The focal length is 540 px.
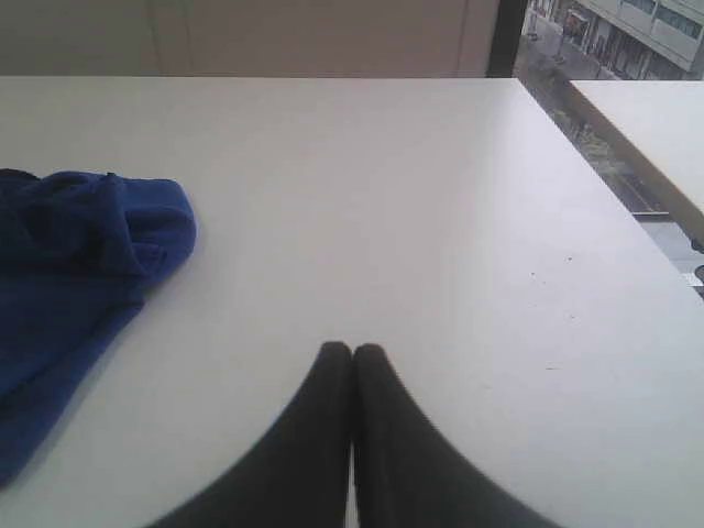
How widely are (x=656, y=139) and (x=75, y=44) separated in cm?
79.3

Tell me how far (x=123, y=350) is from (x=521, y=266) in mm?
273

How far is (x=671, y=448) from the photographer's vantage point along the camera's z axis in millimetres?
277

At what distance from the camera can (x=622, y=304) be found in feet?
1.203

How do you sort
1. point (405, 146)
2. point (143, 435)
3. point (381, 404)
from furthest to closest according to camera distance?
point (405, 146)
point (143, 435)
point (381, 404)

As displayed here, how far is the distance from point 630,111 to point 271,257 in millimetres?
503

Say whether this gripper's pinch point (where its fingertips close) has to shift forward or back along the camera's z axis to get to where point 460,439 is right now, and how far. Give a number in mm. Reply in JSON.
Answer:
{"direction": "forward", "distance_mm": 159}

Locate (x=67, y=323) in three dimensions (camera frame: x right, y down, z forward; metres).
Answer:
(-0.169, 0.049, 0.326)

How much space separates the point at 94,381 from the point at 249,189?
21.8 cm

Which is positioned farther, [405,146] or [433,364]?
[405,146]

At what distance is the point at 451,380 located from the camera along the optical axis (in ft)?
1.017

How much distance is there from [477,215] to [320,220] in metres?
0.131

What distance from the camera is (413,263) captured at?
397 mm

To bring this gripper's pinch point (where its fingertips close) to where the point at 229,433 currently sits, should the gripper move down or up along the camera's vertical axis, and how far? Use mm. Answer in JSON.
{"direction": "down", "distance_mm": 67}

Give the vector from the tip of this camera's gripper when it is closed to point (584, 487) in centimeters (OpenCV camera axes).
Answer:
(11.1, 8.5, 13.9)

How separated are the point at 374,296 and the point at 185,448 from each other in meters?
0.151

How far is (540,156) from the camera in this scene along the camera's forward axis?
0.539 metres

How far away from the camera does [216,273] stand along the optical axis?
38.2cm

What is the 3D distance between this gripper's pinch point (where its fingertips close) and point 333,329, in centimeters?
22.2

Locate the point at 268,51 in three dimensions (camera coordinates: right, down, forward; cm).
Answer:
(-12.8, -29.9, 85.5)

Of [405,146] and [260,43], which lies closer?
[405,146]

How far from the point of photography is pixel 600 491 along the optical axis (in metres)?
0.258

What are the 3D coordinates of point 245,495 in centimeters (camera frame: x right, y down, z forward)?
(-1.2, 3.0, 6.4)

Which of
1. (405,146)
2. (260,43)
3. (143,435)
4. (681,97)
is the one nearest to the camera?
(143,435)

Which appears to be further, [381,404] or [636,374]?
[636,374]

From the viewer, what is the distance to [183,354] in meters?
0.322

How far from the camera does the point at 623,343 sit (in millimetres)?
336
